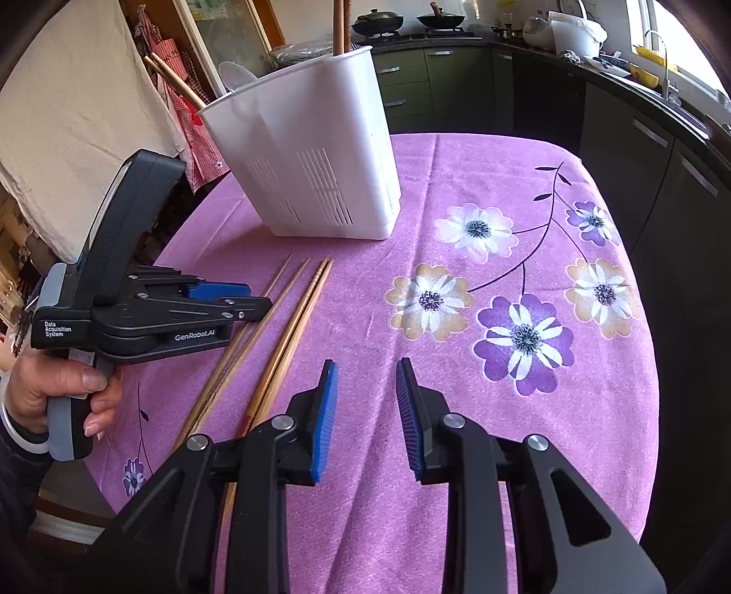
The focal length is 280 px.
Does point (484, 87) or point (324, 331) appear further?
point (484, 87)

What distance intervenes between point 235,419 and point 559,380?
0.224 m

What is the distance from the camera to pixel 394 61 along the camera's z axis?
3.725ft

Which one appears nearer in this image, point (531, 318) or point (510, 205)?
point (531, 318)

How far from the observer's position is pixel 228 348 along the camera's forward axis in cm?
21.8

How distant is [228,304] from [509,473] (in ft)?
0.574

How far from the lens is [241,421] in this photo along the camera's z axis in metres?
0.177

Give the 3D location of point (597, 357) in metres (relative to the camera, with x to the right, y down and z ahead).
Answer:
(0.158, 0.037, 0.138)

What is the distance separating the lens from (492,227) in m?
0.223

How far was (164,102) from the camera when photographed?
0.734 m

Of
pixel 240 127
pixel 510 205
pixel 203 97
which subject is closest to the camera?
pixel 240 127

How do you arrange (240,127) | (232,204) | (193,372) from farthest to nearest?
1. (232,204)
2. (193,372)
3. (240,127)

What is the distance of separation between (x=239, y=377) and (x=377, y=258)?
0.482 ft

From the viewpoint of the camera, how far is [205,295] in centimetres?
19.8

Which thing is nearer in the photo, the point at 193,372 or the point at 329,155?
the point at 329,155

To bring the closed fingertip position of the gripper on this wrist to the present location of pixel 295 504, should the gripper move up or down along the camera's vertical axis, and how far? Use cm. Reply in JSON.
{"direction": "down", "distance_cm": 8.8}

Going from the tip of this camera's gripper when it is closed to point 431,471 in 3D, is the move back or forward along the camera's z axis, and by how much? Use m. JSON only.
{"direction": "back", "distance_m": 0.062}

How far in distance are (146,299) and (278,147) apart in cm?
14.0

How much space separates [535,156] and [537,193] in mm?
94

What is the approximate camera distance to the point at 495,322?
17.4 centimetres

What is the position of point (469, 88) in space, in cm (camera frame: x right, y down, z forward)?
(62.3, -125.1, 121.4)

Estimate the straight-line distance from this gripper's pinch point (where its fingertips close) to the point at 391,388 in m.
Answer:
0.045

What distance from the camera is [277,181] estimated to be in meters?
0.212

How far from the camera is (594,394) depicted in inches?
4.97

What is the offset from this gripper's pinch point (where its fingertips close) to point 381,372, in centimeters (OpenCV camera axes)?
(1.0, 0.9, 4.7)

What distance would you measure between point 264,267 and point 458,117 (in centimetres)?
172.9

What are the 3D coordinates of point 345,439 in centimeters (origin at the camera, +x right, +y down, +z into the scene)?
(-1.1, 8.3, 15.6)
